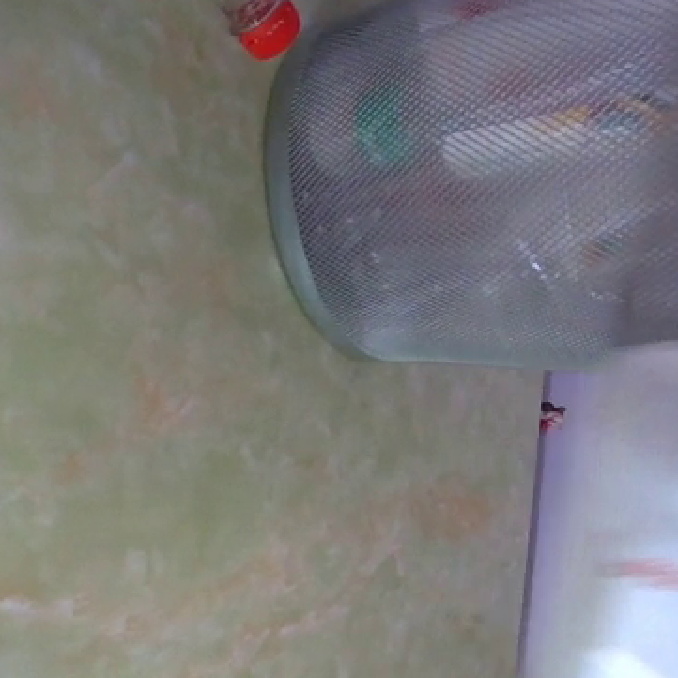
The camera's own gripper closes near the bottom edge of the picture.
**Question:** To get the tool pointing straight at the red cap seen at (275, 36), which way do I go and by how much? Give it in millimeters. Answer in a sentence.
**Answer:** Move 39 millimetres to the left and 63 millimetres up to align with the red cap seen at (275, 36).

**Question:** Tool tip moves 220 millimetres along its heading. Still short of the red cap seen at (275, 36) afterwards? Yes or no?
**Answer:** yes

